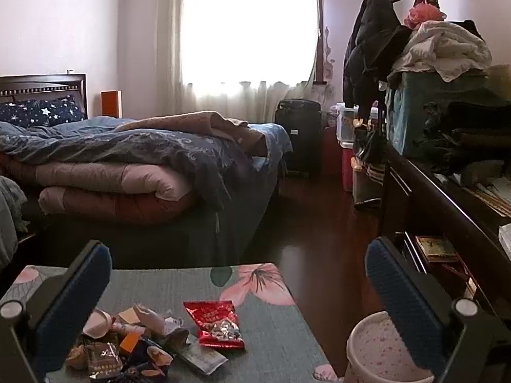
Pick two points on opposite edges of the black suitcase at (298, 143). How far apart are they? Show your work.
Real span ≈ 71.3 cm
Edges: (298, 99), (298, 172)
Span in the image = 172 − 99 = 73 px
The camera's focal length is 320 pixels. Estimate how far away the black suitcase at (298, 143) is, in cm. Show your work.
Distance from the camera = focal length × real span ÷ span in the image = 320 × 71.3 ÷ 73 = 312.5 cm
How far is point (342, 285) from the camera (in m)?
1.387
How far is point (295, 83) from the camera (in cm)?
323.5
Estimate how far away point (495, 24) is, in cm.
110.6
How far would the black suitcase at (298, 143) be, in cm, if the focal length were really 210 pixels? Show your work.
Distance from the camera = focal length × real span ÷ span in the image = 210 × 71.3 ÷ 73 = 205.1 cm
